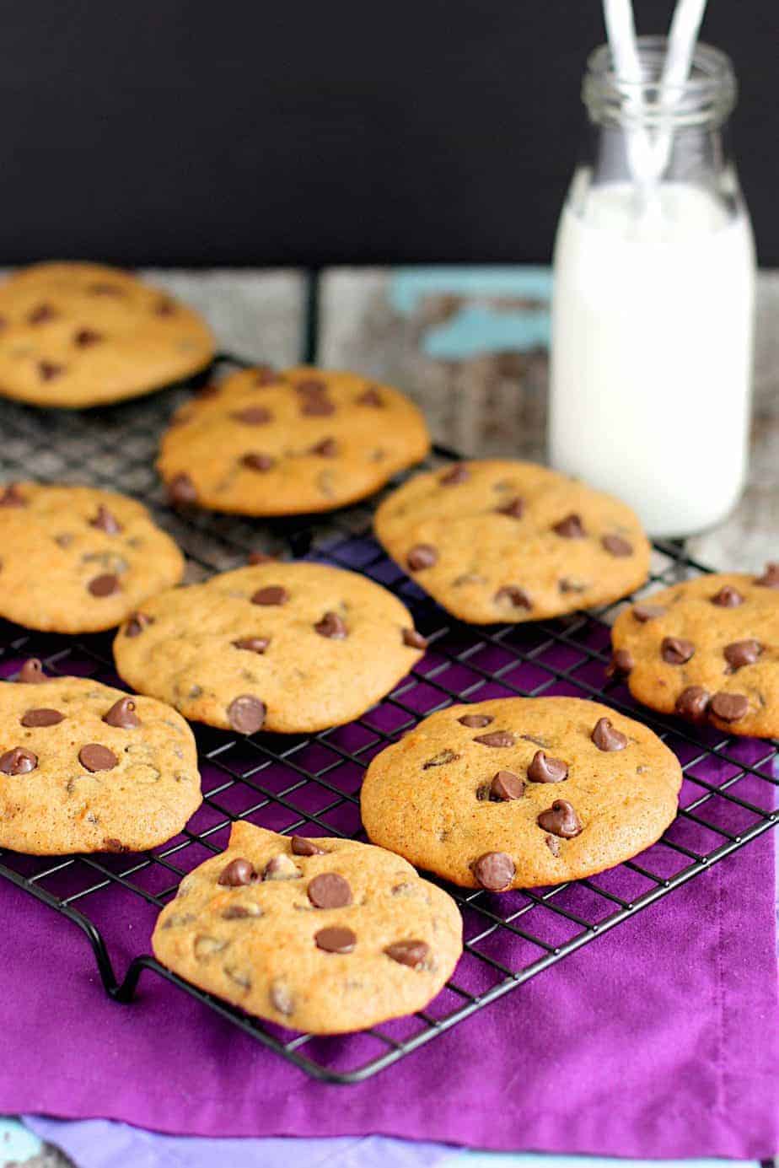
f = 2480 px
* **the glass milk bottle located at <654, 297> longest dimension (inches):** 5.5
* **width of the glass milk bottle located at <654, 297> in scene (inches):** 2.2
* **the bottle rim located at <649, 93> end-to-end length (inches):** 1.6
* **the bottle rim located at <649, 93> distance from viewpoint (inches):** 26.3
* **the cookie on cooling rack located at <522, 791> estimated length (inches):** 3.0
